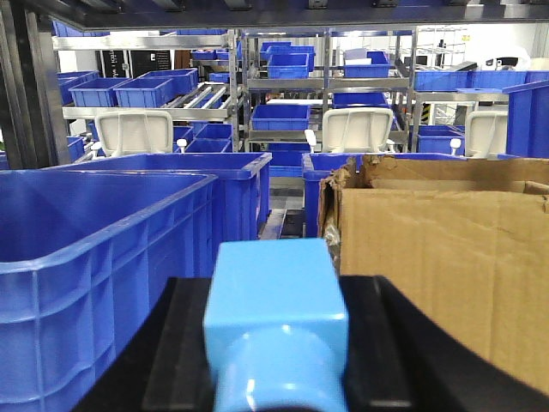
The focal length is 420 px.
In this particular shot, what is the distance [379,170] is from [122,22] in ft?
2.21

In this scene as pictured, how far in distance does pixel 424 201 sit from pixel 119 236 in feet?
0.70

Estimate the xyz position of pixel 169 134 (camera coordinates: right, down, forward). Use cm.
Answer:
(-53.3, -30.3, 218.4)

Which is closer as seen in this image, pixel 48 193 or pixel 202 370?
pixel 202 370

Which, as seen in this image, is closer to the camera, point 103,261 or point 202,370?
point 202,370

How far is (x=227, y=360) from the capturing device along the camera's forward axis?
0.269 feet

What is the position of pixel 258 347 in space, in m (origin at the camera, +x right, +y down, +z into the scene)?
(-0.003, 0.029, 0.081)

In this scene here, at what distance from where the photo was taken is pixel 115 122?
2120mm

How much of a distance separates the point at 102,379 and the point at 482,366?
6.6 cm

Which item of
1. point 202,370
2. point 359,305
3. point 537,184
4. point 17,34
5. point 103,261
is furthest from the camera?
point 17,34

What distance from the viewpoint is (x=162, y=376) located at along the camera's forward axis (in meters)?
0.08

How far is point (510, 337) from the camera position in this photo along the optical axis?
0.30 metres

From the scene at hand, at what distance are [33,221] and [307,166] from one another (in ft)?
1.42

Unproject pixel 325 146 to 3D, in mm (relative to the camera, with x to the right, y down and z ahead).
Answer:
(292, -264, 2385)

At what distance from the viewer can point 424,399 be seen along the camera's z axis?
0.07 m

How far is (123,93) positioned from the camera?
8.767 ft

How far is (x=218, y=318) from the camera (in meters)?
0.09

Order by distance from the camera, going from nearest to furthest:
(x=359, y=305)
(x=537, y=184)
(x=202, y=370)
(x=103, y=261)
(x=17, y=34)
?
1. (x=202, y=370)
2. (x=359, y=305)
3. (x=103, y=261)
4. (x=537, y=184)
5. (x=17, y=34)

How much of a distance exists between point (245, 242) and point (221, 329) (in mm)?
33

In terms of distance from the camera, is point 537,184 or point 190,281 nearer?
point 190,281

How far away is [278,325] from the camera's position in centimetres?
8.5

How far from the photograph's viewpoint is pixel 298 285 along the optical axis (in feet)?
0.31

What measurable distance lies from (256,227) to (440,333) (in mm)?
682
